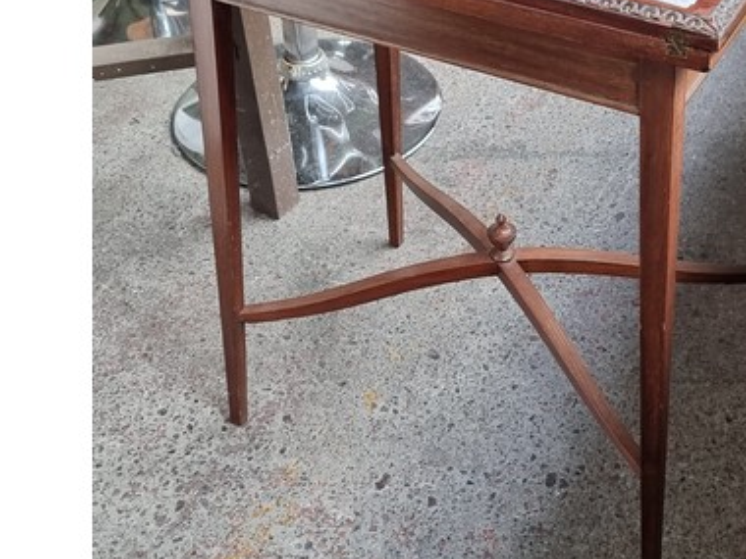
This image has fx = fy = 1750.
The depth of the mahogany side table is 1.56 m.
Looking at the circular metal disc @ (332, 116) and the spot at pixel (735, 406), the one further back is the circular metal disc @ (332, 116).
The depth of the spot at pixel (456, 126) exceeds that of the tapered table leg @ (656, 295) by 1.04 m.
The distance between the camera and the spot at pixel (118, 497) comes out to 2.05 m.
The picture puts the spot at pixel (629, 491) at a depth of 2.04 m.
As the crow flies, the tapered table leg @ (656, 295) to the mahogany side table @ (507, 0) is 0.33 m.
